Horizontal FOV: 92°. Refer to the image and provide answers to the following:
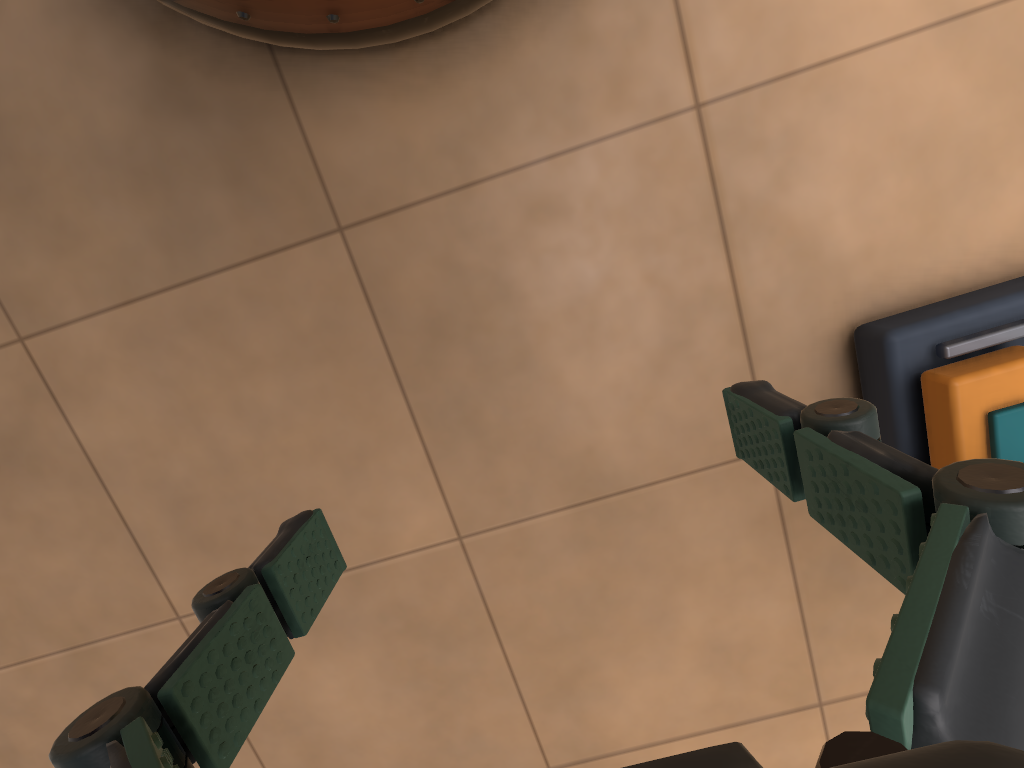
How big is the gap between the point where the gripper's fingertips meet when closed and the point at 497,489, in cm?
33.7

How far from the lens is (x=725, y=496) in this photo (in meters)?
0.496

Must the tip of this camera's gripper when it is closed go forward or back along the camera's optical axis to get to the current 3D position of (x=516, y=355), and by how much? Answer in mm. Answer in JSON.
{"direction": "forward", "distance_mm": 295}

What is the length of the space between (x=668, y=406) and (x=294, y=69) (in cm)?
43.4

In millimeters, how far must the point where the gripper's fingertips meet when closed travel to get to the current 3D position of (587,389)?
311

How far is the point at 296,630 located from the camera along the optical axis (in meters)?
0.142

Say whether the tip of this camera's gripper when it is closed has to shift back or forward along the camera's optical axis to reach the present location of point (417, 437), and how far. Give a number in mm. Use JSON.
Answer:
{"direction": "forward", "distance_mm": 315}

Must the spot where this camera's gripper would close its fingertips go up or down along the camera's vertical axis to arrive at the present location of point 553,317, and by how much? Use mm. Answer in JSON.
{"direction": "up", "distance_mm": 94}

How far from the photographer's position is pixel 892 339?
0.407m

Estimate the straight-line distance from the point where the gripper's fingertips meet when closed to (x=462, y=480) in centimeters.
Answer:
33.7

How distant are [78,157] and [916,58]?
699 millimetres

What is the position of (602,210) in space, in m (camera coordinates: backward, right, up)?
(-0.430, 0.078, 0.150)

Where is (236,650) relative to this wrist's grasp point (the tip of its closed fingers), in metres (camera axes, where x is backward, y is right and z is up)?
(0.050, -0.070, -0.030)

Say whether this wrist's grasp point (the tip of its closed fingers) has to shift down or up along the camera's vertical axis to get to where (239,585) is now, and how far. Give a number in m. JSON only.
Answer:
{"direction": "down", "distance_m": 0.020}

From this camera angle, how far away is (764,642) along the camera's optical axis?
538 mm

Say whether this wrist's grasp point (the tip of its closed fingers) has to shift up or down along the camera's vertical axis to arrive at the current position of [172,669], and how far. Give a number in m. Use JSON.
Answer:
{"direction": "down", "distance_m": 0.029}

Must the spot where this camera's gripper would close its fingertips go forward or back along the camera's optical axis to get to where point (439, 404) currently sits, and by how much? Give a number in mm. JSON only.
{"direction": "forward", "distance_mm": 307}

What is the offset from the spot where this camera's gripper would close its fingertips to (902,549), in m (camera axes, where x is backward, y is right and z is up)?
(0.076, 0.067, 0.002)

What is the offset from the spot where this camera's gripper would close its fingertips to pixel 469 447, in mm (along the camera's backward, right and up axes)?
(-318, -46, -29)

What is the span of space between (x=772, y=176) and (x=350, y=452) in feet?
1.498
